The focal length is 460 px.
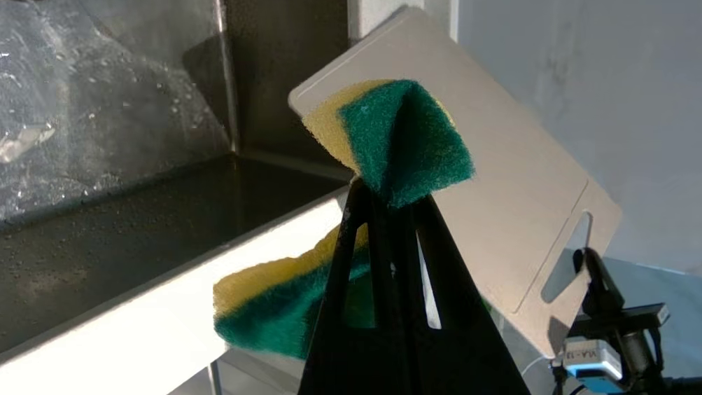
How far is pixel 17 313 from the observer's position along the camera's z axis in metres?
0.324

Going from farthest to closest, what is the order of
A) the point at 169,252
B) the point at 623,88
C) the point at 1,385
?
the point at 623,88 → the point at 169,252 → the point at 1,385

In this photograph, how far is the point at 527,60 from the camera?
0.608 metres

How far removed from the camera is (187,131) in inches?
23.49

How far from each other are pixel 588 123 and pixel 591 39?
102 mm

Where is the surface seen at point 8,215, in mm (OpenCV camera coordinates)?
(-336, 18, 443)

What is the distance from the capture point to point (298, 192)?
54.0cm

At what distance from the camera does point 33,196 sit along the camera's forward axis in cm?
46.0

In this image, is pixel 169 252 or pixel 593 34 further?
pixel 593 34

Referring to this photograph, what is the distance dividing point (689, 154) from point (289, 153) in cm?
48.6

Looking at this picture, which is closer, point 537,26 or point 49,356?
point 49,356

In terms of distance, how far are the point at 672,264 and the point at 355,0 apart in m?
0.506

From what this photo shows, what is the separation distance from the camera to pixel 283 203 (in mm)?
510

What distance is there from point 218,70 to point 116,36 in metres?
0.137

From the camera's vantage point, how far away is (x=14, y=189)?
44.6cm

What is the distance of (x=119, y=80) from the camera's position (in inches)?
20.53

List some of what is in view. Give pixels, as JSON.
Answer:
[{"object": "sponge", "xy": [399, 138]}, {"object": "board", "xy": [516, 187]}]

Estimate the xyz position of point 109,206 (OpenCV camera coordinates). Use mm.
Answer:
(-263, 10, 495)
